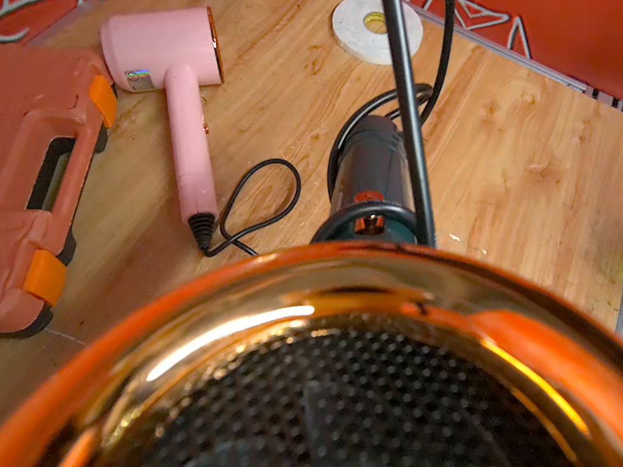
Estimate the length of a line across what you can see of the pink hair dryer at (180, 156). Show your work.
Actual size ≈ 23.0 cm
Edges: (153, 13), (197, 240)
Size in the image = √((197 - 153)² + (240 - 13)²) = 231 px
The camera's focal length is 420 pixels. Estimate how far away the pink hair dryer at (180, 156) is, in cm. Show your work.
Depth = focal length · actual size / size in the image = 420 · 23.0 / 231 = 41.8 cm
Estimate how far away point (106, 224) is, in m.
0.405
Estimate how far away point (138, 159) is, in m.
0.442
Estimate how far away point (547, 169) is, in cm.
50.7
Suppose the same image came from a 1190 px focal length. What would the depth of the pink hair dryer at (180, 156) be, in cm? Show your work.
Depth = focal length · actual size / size in the image = 1190 · 23.0 / 231 = 118.5 cm
